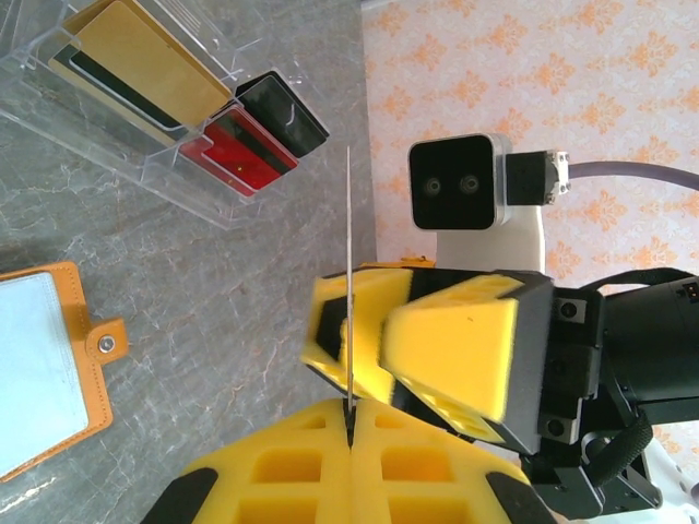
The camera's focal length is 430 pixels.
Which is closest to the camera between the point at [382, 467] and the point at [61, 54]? the point at [382, 467]
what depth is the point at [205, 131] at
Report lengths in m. 0.30 m
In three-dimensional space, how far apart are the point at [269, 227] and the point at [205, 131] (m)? 0.16 m
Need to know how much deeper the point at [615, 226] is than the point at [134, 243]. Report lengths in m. 0.32 m
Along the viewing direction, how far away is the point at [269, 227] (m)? 0.45 m
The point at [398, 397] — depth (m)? 0.18 m
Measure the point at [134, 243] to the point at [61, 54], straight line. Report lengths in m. 0.12 m
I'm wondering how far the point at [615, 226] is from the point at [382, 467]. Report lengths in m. 0.68 m
